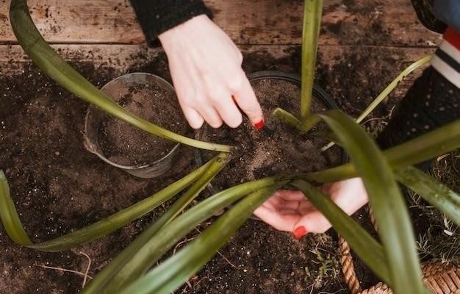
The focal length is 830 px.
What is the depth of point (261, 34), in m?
1.107
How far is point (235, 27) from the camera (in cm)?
110.9
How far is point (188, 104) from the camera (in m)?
0.813
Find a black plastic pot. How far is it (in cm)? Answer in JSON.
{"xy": [275, 76], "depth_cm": 101.5}
